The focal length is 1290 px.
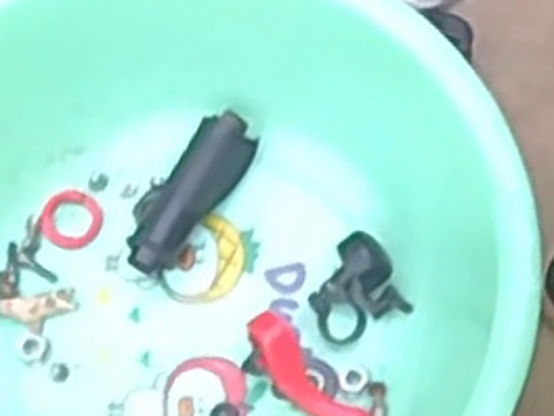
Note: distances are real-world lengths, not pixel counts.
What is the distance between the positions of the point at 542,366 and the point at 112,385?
24.1cm

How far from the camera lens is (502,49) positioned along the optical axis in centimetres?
79.8

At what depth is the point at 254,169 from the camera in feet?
2.498

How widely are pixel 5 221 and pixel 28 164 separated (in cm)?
3.5

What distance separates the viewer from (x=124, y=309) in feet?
2.449

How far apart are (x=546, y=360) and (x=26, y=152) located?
0.317 metres

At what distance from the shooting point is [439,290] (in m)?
0.727

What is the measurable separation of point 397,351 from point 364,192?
94 millimetres

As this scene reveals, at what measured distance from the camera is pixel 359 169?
0.745 meters

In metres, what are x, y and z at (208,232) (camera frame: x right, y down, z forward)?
(-0.039, 0.014, 0.756)

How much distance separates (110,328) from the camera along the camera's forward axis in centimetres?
74.3

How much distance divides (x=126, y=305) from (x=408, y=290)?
161mm

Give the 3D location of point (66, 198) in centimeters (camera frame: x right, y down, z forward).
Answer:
(-12.0, -0.5, 76.2)

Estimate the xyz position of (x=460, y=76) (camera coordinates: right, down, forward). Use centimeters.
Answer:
(9.2, -6.6, 64.6)

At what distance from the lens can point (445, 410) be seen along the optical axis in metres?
0.705

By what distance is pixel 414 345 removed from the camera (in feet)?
2.358

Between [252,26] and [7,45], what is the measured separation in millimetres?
129

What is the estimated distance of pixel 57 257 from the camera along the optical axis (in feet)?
2.468
